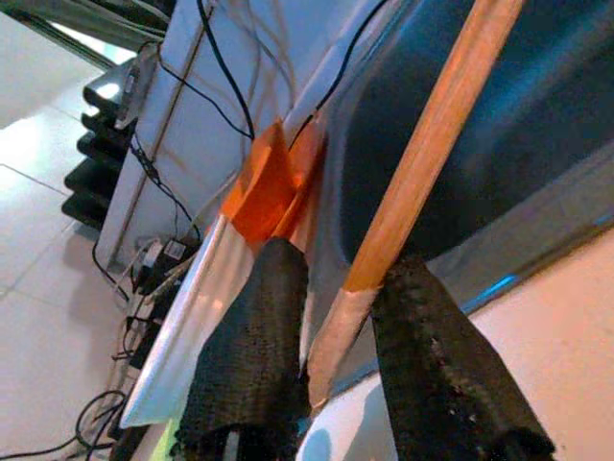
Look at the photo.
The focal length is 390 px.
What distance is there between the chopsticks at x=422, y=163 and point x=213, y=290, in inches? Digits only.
7.2
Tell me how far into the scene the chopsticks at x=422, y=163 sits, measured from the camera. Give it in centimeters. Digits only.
8.0
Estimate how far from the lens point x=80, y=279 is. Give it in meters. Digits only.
0.866
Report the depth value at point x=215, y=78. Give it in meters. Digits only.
0.543
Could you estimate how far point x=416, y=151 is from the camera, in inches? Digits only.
3.2
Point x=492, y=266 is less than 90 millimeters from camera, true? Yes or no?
no
